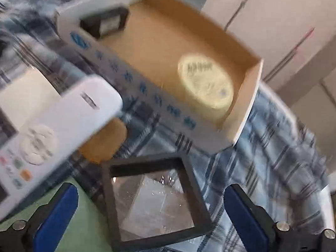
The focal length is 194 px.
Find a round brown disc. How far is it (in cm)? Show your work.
Pixel: (103, 142)
Edge pixels: (87, 160), (125, 125)
Span in pixels = √((125 − 87)² + (160 − 125)²) = 52 px
Actual span ≈ 4.3 cm
Distance from the camera = focal length × actual span / span in pixels = 194 × 4.3 / 52 = 16.0 cm
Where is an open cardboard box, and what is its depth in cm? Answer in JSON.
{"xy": [244, 107], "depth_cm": 20.2}
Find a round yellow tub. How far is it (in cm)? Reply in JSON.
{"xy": [205, 85], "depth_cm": 17.3}
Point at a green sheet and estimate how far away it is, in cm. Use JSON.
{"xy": [74, 245], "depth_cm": 10.8}
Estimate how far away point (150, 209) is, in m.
0.131
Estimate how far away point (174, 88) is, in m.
0.172
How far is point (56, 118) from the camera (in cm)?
12.9
